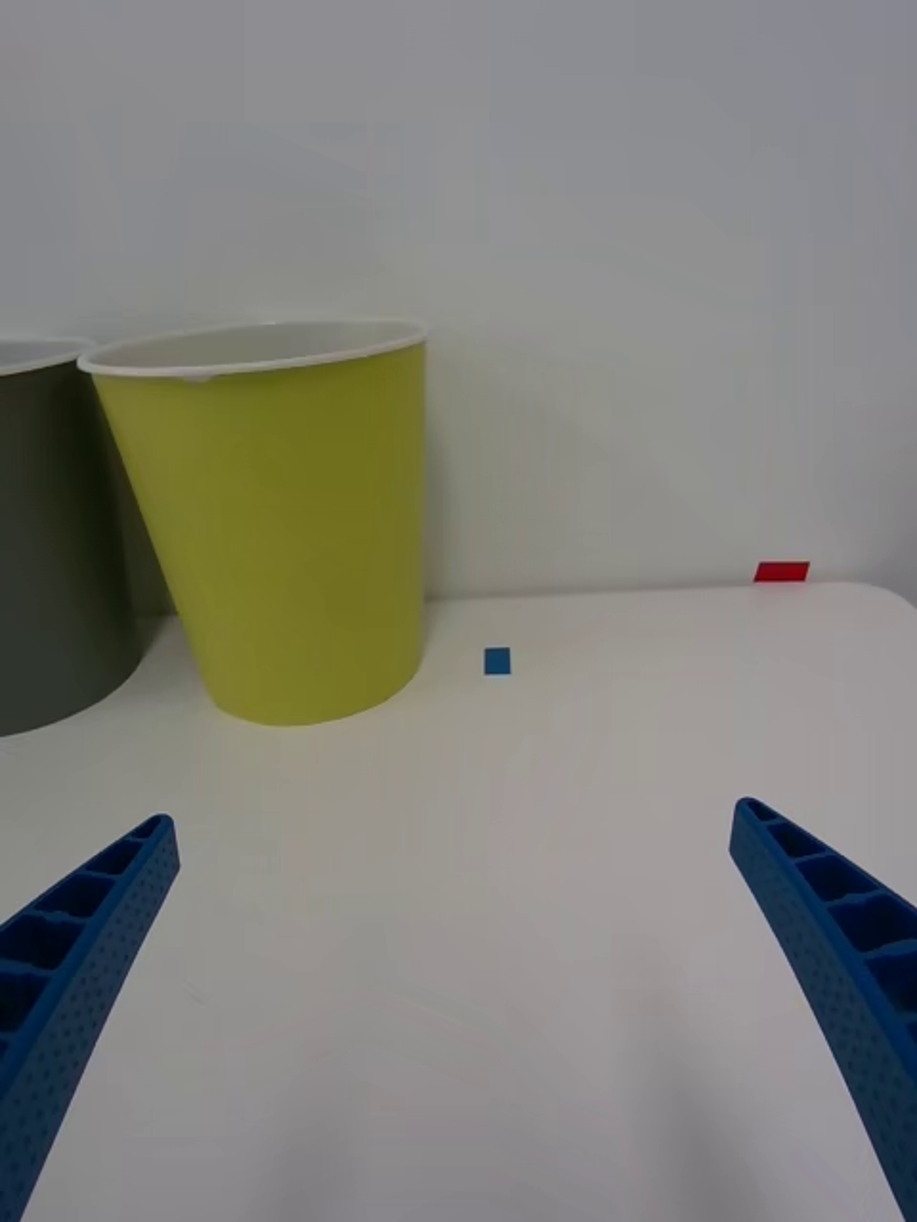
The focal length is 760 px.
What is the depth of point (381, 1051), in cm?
29.2
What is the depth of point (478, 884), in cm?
36.4
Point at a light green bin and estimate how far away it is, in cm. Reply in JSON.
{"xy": [289, 516], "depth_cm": 41.1}
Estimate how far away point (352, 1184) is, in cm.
25.0
